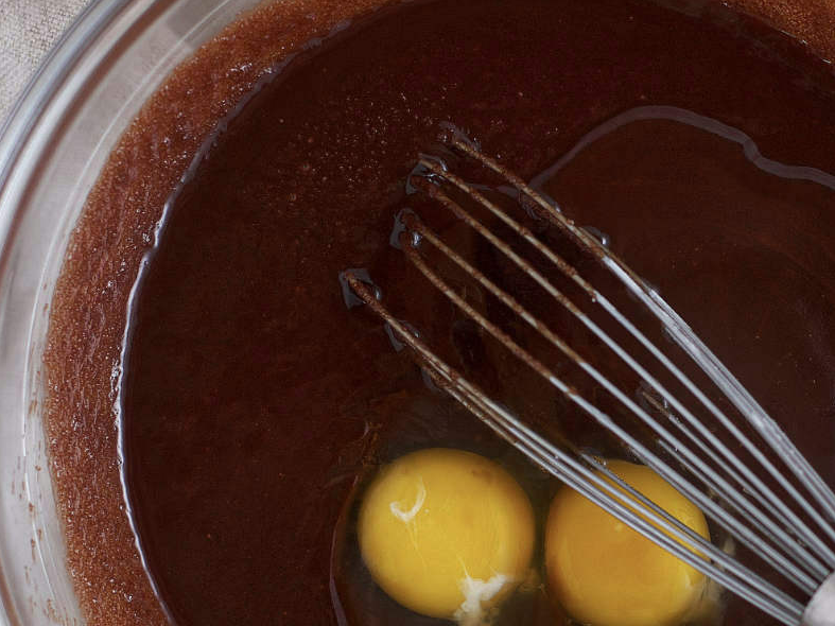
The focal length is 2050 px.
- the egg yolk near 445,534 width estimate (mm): 37
